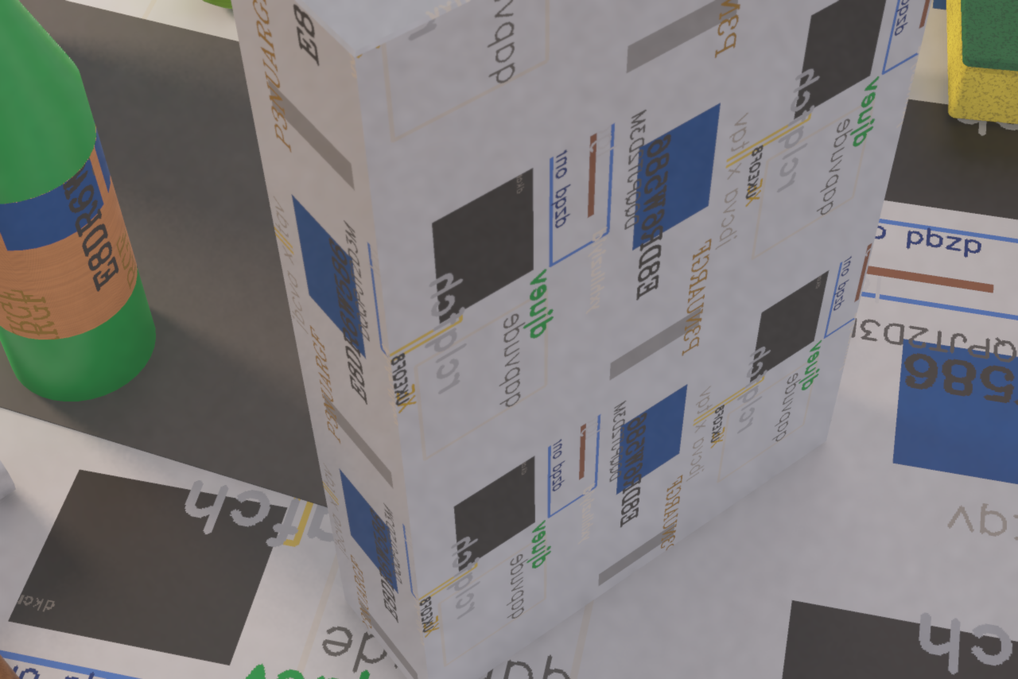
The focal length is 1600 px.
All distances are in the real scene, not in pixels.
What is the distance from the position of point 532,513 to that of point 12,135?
21.6cm

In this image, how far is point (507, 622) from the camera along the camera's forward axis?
0.551 m

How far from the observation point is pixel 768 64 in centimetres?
42.6

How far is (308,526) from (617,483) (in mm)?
137

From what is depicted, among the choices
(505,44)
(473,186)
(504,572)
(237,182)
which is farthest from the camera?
(237,182)

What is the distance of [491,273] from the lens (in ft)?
1.337

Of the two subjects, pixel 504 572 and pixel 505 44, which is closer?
pixel 505 44

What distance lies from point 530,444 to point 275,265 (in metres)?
0.245

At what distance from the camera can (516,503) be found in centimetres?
49.8

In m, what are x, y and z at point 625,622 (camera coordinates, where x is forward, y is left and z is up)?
(0.580, -0.042, -0.103)

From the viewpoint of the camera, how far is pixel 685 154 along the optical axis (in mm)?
429

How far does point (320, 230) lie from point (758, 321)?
0.585 feet

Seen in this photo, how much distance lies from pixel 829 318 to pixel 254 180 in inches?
11.38

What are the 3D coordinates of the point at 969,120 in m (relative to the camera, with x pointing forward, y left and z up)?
(0.741, -0.213, 0.101)

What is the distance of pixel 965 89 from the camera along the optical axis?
0.726m

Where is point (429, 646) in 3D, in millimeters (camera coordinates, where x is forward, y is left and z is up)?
(524, 26, -100)

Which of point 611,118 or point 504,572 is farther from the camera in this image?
point 504,572

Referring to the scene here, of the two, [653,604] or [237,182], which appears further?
[237,182]

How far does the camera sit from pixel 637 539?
0.575m

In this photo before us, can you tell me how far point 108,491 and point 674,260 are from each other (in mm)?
269

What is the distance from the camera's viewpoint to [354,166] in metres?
0.358

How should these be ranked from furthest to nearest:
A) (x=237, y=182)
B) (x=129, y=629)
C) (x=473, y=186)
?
(x=237, y=182), (x=129, y=629), (x=473, y=186)

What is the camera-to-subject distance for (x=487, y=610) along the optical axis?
535 mm
